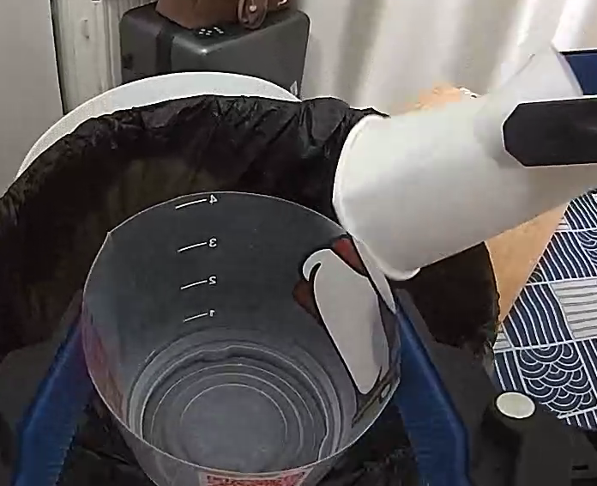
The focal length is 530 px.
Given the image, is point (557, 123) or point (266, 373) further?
point (266, 373)

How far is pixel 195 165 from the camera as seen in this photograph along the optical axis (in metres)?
0.328

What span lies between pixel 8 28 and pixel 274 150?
1113mm

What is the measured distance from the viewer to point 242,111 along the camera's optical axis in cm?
31.1

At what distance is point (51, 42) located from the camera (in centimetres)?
118.6

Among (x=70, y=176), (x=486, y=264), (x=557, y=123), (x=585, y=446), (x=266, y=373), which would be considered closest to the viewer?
(x=585, y=446)

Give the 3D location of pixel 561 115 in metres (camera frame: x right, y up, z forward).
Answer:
(0.074, 0.033, 0.132)

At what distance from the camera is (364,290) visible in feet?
0.405

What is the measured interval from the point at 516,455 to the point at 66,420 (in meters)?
0.078

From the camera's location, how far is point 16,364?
0.087 meters

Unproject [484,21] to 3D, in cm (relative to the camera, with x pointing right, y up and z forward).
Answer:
(39.1, 43.4, 96.5)

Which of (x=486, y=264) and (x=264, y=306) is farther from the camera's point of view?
(x=486, y=264)

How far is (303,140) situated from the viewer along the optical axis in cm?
30.9

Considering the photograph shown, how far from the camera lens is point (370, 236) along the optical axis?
176mm

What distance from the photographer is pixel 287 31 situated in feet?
3.720

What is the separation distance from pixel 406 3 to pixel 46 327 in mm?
1030

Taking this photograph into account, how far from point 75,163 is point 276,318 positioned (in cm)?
17.7

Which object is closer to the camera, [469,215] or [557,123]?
[557,123]

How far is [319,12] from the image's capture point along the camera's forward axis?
120.4 cm

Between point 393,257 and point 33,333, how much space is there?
7.15 inches

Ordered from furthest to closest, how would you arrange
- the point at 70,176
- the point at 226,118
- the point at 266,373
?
the point at 226,118
the point at 70,176
the point at 266,373

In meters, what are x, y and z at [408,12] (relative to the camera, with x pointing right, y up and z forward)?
(0.250, 0.490, 1.056)

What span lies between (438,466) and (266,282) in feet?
0.246
